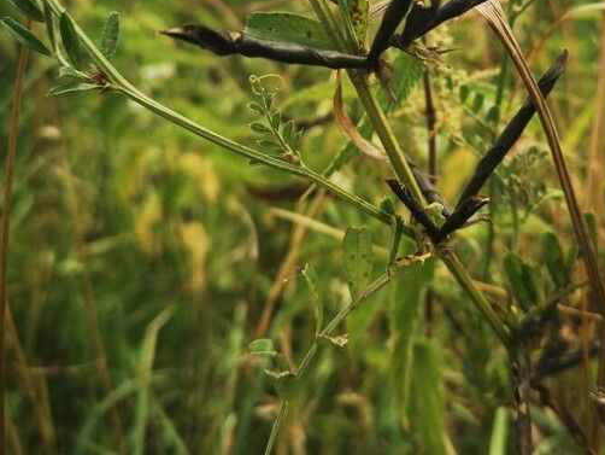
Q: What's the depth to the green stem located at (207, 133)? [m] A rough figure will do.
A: approx. 0.29 metres
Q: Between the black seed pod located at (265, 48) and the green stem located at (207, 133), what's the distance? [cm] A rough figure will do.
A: approx. 4 centimetres
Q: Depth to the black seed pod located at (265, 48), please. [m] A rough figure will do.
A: approx. 0.27 metres
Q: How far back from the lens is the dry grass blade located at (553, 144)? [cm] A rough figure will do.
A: approx. 32 centimetres
